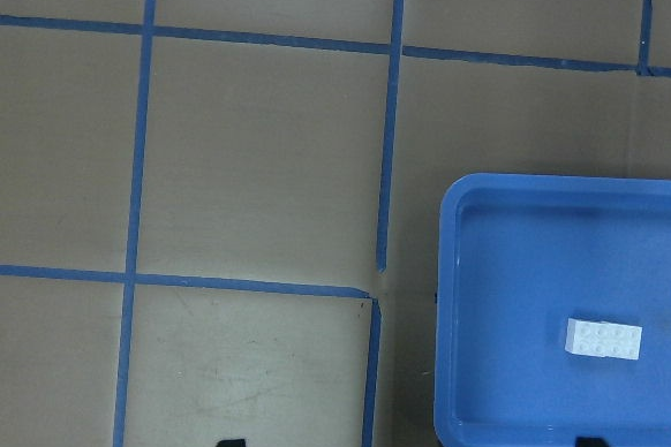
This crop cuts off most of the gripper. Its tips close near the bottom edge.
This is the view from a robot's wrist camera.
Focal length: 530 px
The blue tray @ (542, 250) sits 40.5 cm from the gripper's fingertips.
